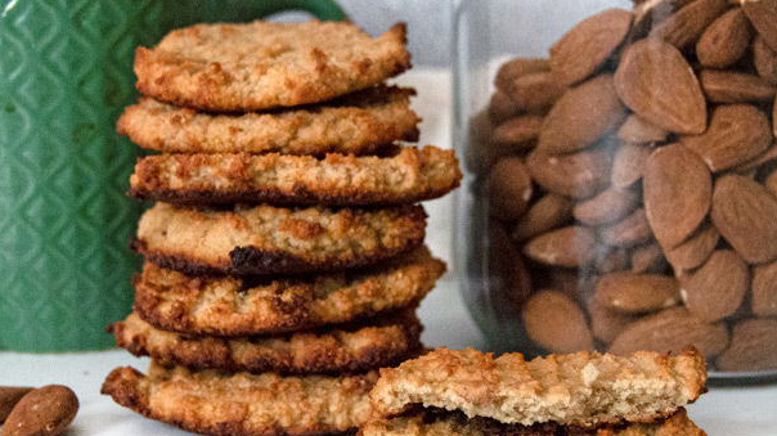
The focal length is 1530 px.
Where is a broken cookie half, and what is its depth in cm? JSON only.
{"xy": [537, 421], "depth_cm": 26.2}
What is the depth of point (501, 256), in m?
0.330
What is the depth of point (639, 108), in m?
0.296
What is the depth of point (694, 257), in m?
0.299
